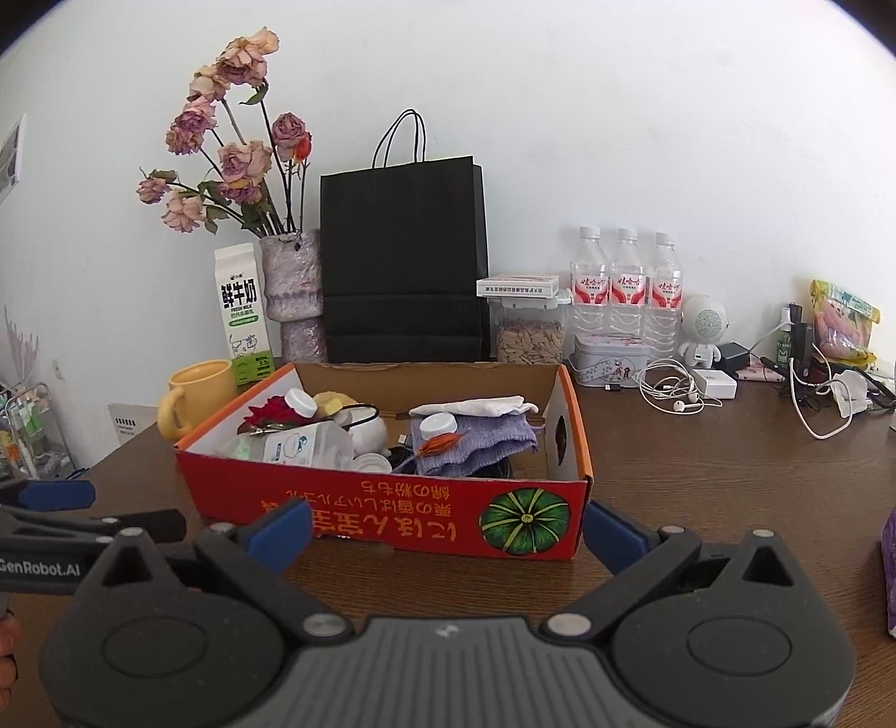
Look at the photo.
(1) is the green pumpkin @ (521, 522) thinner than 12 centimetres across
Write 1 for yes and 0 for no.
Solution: 1
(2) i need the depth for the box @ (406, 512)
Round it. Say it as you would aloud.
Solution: twenty-seven centimetres
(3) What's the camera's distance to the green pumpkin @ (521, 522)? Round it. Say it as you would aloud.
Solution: twenty-six centimetres
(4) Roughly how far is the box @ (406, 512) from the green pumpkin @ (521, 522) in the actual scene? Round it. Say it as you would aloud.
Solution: eight centimetres
